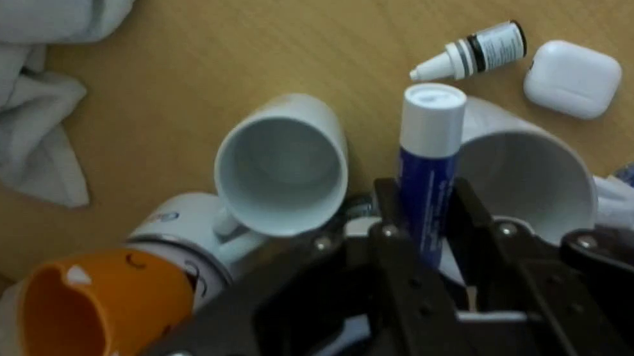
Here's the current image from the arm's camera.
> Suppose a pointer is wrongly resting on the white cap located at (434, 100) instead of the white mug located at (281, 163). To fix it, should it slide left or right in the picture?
left
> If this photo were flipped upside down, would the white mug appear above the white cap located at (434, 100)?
yes
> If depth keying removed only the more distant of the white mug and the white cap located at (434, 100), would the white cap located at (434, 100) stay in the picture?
yes
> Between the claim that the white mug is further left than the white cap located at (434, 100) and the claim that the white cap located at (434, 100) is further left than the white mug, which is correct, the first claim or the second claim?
the first claim
